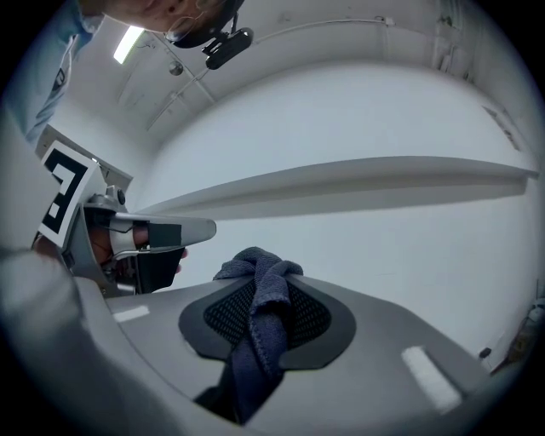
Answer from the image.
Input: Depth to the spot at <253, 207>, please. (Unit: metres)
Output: That's 0.747m.
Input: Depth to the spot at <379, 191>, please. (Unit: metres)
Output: That's 0.507m.
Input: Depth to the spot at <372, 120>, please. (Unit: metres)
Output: That's 0.452m.
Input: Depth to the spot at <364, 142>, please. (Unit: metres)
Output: That's 0.436m.
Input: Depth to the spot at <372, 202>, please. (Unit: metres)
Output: That's 0.508m.
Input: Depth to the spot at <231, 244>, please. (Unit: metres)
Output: That's 0.721m.
